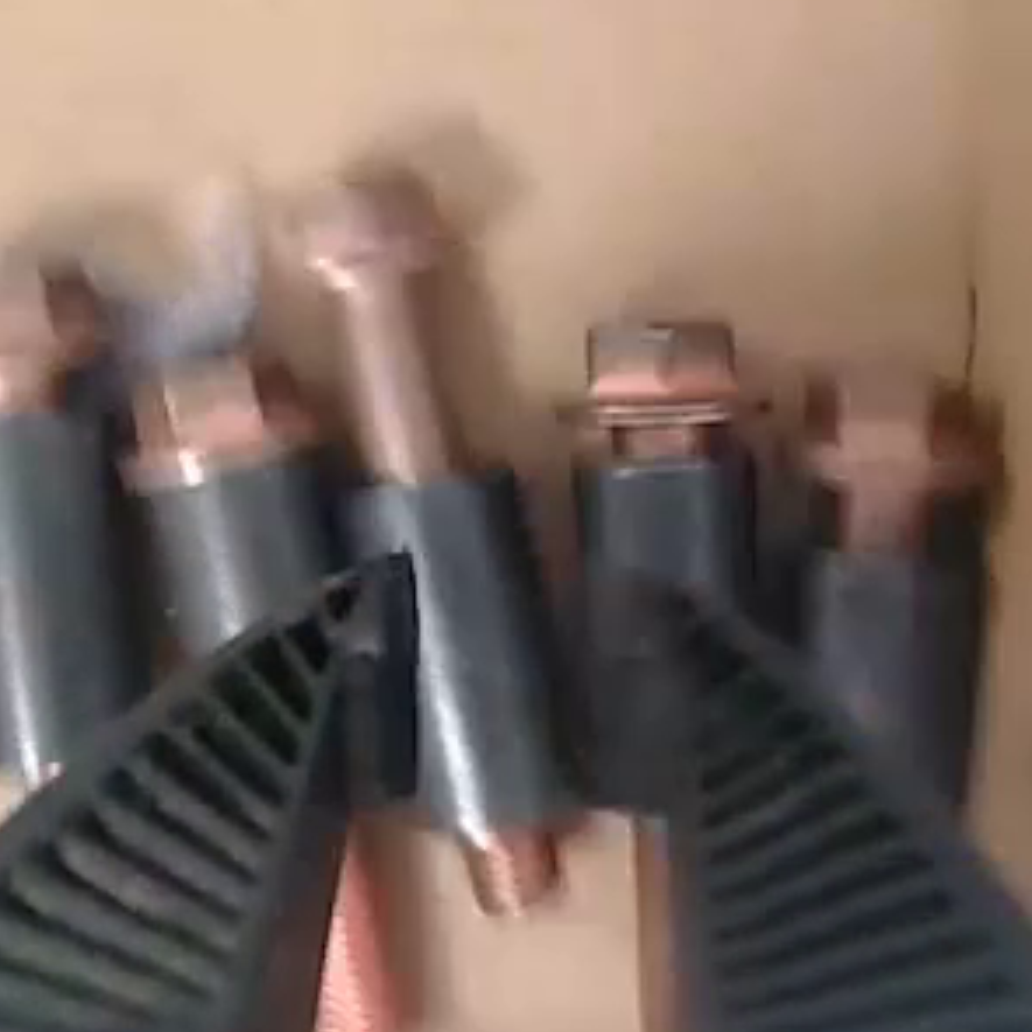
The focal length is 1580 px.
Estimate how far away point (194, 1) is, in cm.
17.5
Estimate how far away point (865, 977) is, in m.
0.086
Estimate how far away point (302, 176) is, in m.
0.175
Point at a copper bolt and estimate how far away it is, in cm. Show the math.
Position in the image: (897, 446)
Edge pixels: (809, 463), (998, 463)
Apparent span = 998 − 809 = 189 px
True span ≈ 2.0 cm
Depth = focal length × true span ÷ apparent span = 1580 × 2.0 ÷ 189 = 16.7 cm
